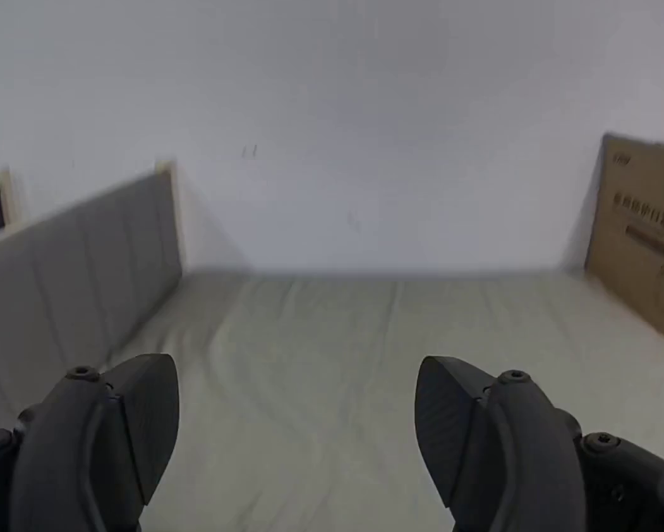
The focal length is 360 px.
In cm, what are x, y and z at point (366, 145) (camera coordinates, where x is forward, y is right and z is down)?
(106.2, 11.0, -36.6)

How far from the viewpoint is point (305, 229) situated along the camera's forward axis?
1.18 metres

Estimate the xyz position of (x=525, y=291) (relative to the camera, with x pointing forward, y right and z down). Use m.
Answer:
(1.068, 0.622, 0.103)

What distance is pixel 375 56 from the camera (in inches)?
37.30

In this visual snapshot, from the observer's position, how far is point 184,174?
1108 mm

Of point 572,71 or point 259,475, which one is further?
point 572,71

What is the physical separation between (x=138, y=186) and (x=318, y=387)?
26.75 inches

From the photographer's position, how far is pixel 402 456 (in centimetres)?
55.9

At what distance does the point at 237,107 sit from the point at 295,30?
1.000 ft

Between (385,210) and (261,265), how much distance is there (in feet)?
1.51

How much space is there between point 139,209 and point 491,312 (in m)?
1.01

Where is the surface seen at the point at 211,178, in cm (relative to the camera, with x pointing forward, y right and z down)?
(111.2, -39.5, -28.4)

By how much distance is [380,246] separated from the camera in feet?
3.91

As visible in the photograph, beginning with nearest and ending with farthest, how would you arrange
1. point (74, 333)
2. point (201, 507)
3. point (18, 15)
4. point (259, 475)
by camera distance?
point (201, 507)
point (259, 475)
point (74, 333)
point (18, 15)

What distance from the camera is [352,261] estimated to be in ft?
3.99

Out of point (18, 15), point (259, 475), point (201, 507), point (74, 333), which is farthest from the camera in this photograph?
point (18, 15)

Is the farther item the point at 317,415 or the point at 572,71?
the point at 572,71

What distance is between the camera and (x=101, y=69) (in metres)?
0.95

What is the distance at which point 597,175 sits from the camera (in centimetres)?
107.8

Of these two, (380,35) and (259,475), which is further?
(380,35)

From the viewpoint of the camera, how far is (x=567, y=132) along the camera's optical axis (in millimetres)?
1021

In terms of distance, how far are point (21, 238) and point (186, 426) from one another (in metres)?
0.45

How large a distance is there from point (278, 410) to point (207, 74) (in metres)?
0.97
